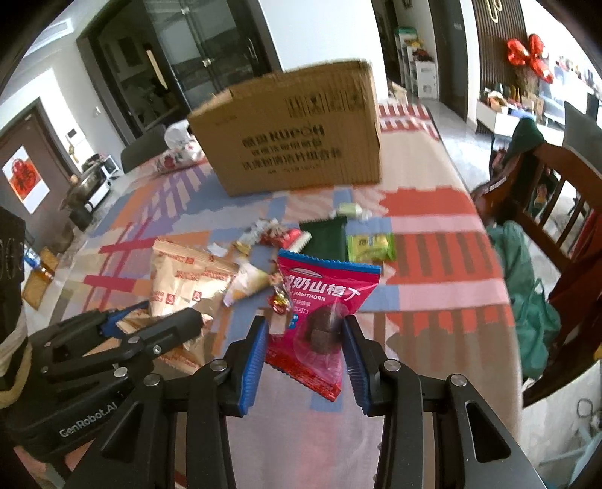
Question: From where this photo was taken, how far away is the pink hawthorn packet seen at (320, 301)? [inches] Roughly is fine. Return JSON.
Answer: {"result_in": 4}

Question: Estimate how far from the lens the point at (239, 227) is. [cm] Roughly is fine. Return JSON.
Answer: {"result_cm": 30}

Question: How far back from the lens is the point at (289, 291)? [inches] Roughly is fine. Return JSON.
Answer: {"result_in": 5}

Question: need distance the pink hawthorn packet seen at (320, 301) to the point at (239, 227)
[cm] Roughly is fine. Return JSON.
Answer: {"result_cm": 21}

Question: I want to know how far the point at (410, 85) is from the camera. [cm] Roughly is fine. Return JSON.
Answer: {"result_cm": 260}

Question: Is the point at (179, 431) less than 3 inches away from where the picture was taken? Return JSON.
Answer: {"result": false}

